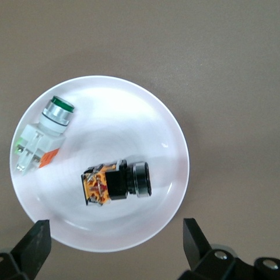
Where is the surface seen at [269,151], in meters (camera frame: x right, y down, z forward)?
(0.139, 0.012, 0.245)

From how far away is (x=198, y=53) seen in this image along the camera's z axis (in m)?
0.232

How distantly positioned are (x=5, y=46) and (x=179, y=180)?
0.231 m

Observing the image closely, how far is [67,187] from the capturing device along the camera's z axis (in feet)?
0.810

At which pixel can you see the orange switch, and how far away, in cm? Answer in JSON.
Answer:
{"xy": [116, 183], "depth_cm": 21.9}

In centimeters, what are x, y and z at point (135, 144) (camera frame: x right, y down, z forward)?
(-0.5, 0.5, 24.1)

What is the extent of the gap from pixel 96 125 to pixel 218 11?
0.550 feet

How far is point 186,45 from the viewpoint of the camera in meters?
0.231

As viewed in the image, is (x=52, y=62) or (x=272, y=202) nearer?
(x=52, y=62)

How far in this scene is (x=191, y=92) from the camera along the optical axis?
237 millimetres

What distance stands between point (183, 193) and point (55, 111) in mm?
151

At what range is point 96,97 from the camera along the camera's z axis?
9.06 inches

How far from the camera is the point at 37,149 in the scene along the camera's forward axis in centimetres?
20.8

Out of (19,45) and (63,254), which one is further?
(63,254)

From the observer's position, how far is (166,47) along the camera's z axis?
23.1 cm

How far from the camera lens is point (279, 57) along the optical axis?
0.761 feet

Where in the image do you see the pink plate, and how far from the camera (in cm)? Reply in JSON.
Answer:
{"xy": [136, 117], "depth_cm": 23.5}

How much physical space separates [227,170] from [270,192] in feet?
0.178
